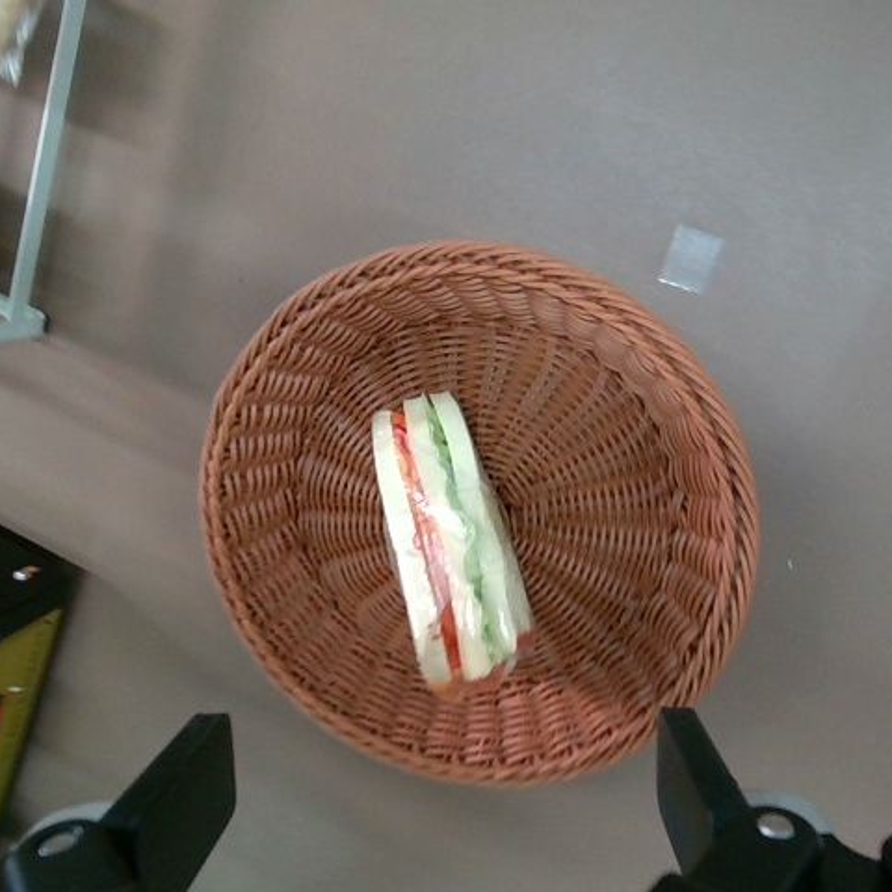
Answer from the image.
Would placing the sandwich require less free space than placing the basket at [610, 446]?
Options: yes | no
yes
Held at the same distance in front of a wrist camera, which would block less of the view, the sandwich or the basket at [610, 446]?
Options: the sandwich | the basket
the sandwich
